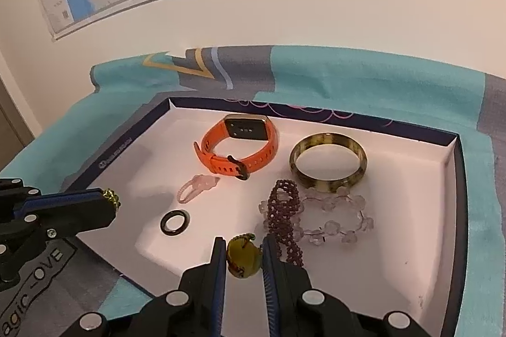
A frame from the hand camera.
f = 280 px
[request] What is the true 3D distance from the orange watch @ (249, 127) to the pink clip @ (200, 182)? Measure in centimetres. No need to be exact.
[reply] Estimated: 7 centimetres.
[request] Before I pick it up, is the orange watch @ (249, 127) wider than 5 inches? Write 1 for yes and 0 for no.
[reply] 0
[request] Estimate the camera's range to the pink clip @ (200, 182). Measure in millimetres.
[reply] 227 millimetres, roughly.
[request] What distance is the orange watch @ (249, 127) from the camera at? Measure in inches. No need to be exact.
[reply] I'd estimate 10 inches.
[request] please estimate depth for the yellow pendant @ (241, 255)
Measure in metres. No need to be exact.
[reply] 0.12 metres from the camera.
